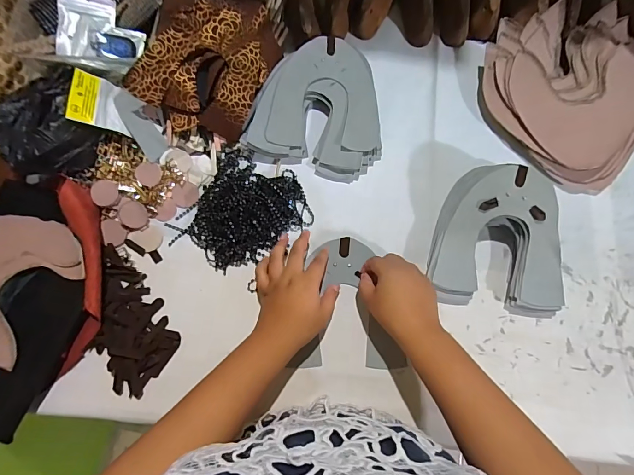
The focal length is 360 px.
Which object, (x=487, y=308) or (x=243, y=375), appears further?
(x=487, y=308)

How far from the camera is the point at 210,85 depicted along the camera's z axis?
0.467m

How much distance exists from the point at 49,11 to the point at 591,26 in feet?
2.533

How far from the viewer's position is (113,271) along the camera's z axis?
46.8 centimetres

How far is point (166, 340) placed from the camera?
1.455 ft

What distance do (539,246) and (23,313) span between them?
0.635 metres

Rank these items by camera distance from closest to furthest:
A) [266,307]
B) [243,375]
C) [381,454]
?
1. [381,454]
2. [243,375]
3. [266,307]

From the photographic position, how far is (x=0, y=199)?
0.491 meters

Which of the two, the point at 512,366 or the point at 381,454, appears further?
the point at 512,366

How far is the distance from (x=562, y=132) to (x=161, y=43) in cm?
53.5

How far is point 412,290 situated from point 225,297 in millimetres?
236

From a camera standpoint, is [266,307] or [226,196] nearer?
[266,307]

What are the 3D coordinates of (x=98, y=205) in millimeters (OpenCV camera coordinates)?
(-288, -42, 477)

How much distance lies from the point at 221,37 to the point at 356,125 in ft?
0.700

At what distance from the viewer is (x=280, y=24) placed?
55.3 centimetres

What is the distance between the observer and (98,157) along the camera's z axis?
1.611 feet

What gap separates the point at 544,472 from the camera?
28.5cm

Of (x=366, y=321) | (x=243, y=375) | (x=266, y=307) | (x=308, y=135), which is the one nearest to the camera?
(x=243, y=375)

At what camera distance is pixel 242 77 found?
0.471 meters

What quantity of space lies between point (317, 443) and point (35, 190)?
1.653 ft

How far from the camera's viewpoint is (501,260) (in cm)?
48.1

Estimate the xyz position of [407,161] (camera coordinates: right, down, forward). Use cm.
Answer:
(13.0, -11.0, 52.1)

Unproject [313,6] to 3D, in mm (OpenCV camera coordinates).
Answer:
(-5, -359, 563)
